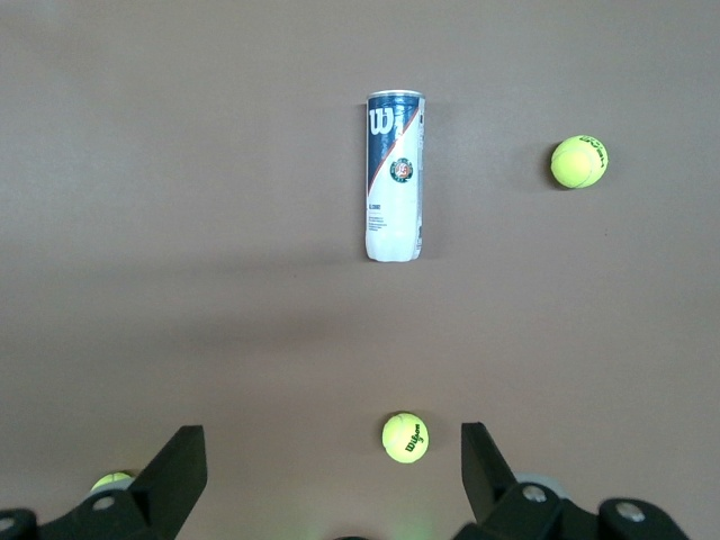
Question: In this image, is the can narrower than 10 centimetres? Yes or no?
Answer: Yes

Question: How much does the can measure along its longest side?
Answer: Roughly 21.0 centimetres

